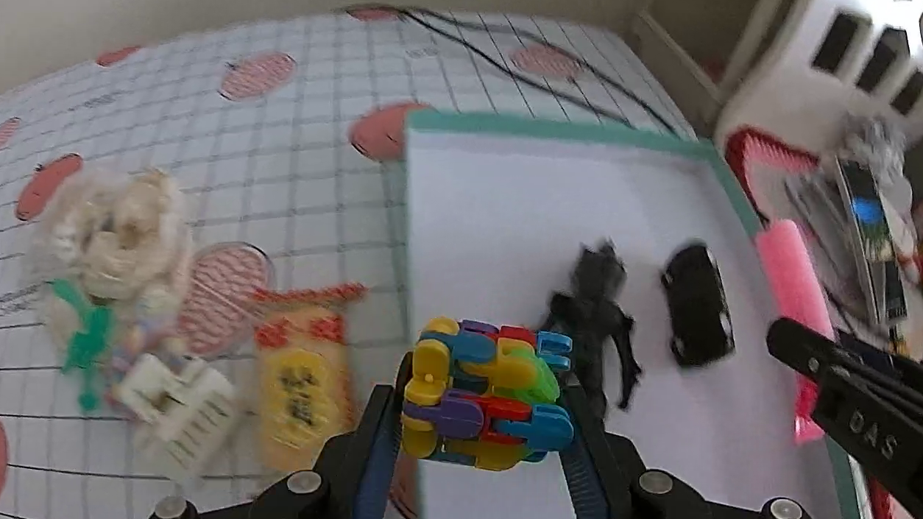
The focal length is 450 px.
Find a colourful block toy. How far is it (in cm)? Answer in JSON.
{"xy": [482, 389], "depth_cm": 10.5}
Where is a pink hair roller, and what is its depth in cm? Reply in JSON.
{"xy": [780, 246], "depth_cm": 18.2}
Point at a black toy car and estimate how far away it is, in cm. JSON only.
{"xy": [703, 333], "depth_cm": 21.0}
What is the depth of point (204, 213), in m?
0.236
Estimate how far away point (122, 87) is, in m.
0.295
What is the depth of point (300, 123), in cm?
28.9
